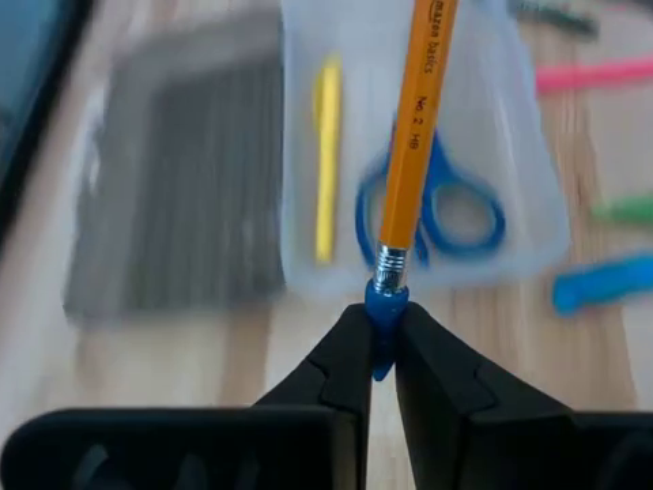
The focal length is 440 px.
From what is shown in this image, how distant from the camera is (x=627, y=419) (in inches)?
1.34

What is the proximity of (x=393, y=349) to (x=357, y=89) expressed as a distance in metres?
0.230

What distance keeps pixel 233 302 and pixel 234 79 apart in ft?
0.565

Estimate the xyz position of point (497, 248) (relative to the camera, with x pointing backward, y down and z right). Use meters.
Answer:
(-0.213, 0.002, 0.084)

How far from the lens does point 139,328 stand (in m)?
0.274

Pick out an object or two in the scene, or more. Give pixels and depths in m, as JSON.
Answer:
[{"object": "orange pencil", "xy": [414, 136], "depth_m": 0.084}]

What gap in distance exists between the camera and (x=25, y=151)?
1.178 feet

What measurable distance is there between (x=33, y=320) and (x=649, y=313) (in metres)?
0.363

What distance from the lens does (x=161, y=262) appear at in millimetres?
282

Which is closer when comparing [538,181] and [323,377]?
[323,377]

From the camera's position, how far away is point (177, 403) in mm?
247

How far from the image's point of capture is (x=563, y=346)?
19.9cm

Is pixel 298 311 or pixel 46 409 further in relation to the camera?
pixel 46 409

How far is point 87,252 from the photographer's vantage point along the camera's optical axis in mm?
277

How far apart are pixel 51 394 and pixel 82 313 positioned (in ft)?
0.207

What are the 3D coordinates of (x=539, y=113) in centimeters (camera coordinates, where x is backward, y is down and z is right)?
(-24.8, -7.6, 12.3)

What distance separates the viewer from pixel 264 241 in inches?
10.45

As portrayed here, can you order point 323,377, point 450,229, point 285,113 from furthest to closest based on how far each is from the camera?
1. point 285,113
2. point 450,229
3. point 323,377
